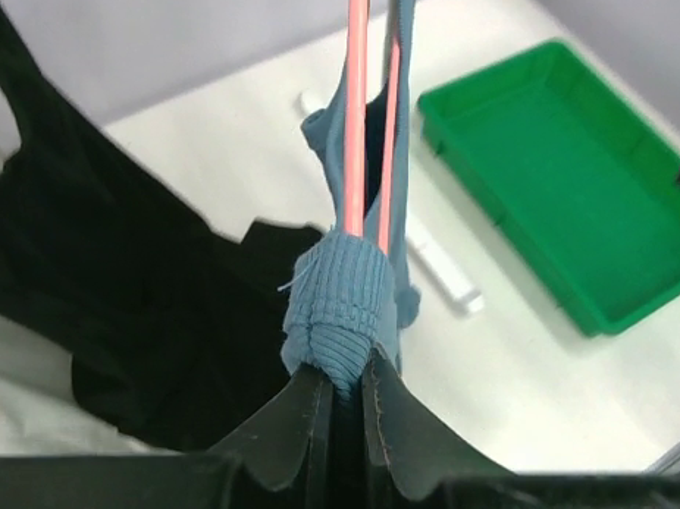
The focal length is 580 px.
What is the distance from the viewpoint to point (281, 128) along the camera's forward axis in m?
0.778

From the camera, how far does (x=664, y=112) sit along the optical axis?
86.3 centimetres

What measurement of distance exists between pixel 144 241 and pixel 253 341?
154 mm

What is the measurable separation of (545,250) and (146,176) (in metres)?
0.432

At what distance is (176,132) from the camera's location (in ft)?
2.518

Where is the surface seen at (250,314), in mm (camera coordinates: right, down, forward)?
(-97, 65, 619)

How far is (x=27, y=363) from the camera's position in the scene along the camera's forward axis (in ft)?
1.339

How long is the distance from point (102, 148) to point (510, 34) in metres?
0.654

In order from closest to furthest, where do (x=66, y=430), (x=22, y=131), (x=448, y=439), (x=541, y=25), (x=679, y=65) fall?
(x=448, y=439), (x=22, y=131), (x=66, y=430), (x=679, y=65), (x=541, y=25)

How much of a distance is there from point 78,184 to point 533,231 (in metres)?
0.466

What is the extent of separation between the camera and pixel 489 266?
68.7 centimetres

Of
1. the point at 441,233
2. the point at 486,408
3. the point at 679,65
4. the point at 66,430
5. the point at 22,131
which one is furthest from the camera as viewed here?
the point at 679,65

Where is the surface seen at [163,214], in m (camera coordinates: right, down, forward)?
(-0.181, -0.040, 0.591)

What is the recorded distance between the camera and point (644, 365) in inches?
24.94

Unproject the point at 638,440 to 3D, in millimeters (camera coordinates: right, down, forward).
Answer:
(316, 198, 593)

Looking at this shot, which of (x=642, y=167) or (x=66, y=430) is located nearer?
(x=66, y=430)

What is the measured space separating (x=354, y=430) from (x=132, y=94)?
762mm

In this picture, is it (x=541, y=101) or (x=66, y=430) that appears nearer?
(x=66, y=430)

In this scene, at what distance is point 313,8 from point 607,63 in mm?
474

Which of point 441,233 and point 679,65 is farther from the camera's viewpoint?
point 679,65

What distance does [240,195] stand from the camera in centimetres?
72.2

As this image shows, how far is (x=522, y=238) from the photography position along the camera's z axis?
0.662 meters

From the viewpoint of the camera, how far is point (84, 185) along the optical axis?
1.378 feet
